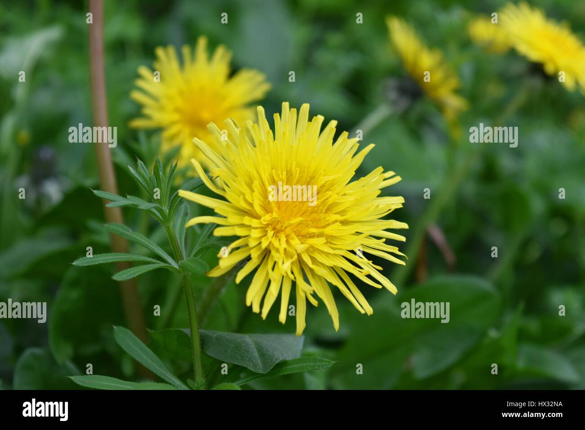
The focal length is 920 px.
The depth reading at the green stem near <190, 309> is 5.9 inches.
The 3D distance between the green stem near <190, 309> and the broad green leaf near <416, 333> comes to 3.2 inches.
